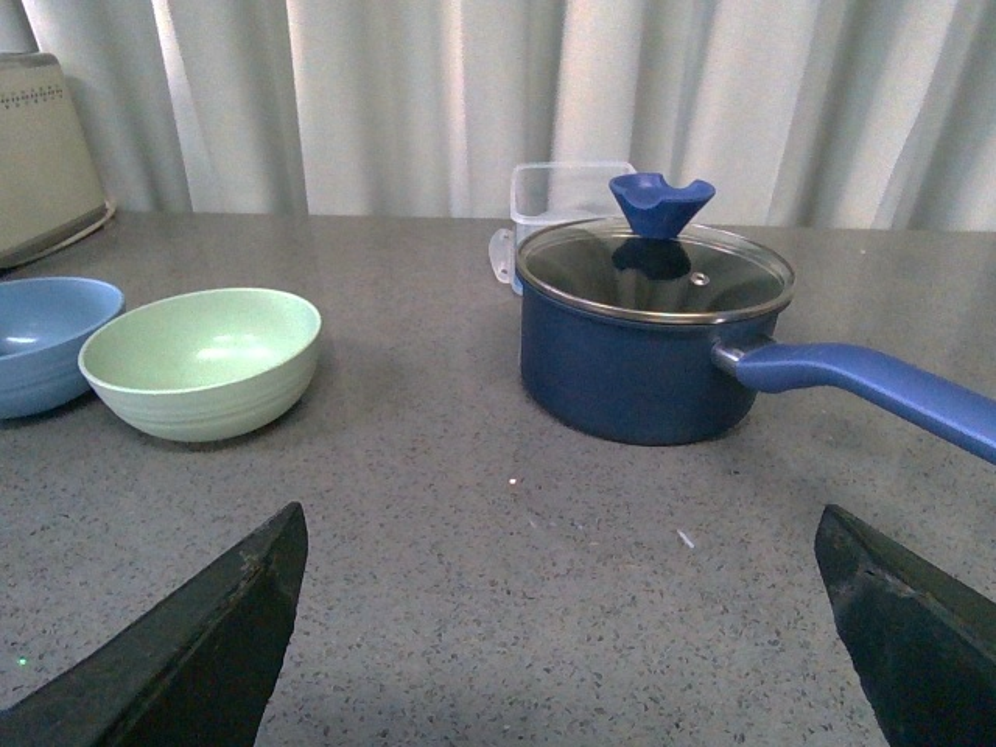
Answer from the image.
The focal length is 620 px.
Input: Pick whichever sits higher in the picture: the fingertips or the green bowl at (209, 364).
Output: the green bowl at (209, 364)
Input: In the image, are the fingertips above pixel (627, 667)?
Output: yes
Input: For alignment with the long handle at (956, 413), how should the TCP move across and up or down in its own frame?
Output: right: 16.8 cm, down: 5.9 cm
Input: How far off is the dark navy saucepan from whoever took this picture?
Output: roughly 32.4 cm
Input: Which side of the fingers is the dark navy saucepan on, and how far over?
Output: right: 6.9 cm
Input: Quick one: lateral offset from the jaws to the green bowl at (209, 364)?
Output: left: 21.2 cm
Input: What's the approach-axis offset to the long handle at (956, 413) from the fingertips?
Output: roughly 12.3 cm
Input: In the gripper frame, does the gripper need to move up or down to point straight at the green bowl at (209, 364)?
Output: down
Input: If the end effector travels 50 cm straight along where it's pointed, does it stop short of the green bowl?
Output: no
